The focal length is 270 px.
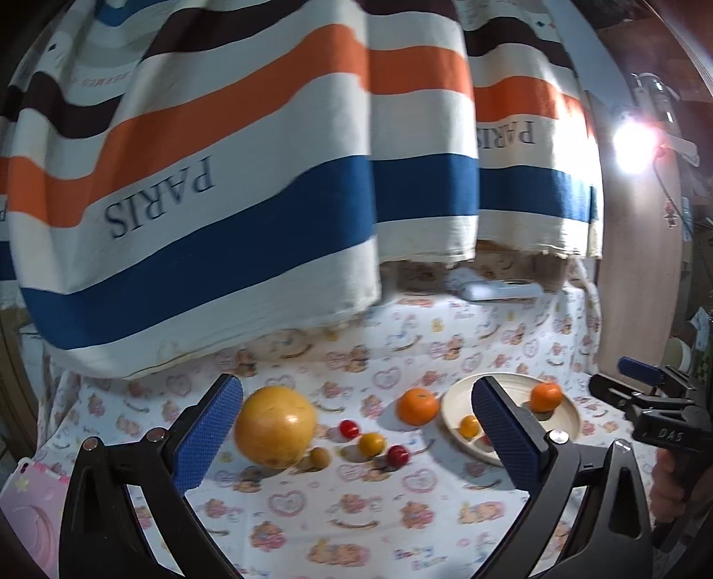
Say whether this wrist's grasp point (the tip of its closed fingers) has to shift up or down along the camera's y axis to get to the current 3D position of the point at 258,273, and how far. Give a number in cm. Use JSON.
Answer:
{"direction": "up", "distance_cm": 5.4}

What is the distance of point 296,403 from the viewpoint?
242 mm

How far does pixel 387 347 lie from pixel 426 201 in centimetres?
17.2

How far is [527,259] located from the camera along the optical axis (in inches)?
17.99

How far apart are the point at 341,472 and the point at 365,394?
0.363ft

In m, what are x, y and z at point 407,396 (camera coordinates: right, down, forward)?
(0.064, 0.121, 0.315)

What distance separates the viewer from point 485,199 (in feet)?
1.172

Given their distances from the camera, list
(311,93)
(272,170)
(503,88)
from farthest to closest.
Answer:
(503,88)
(272,170)
(311,93)

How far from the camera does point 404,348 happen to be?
327 millimetres

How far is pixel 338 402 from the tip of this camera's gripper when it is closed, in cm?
21.7

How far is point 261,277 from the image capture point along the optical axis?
21.6 cm

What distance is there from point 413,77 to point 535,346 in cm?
43.6

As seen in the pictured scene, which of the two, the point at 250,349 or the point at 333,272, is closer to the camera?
the point at 333,272

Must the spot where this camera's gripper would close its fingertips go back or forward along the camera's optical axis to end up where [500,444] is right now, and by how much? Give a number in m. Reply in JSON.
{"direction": "back", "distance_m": 0.053}

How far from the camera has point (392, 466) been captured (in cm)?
24.5

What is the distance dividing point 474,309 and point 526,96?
31.4cm

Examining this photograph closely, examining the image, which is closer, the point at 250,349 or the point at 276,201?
the point at 276,201

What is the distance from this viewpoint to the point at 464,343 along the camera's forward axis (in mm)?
347

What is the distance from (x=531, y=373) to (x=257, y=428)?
0.427 m

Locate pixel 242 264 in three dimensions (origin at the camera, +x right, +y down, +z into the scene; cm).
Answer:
(-9.4, -2.7, 21.4)

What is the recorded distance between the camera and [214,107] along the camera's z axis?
188 millimetres

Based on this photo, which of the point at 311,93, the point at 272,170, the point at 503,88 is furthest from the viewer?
the point at 503,88

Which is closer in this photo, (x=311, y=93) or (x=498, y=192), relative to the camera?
(x=311, y=93)

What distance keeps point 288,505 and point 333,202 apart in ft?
0.858

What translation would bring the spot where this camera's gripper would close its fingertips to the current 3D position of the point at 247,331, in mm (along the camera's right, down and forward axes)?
(-92, -5, 92)

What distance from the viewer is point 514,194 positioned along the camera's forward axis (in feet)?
1.002

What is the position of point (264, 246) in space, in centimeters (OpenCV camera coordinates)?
(-7.4, -4.1, 21.0)
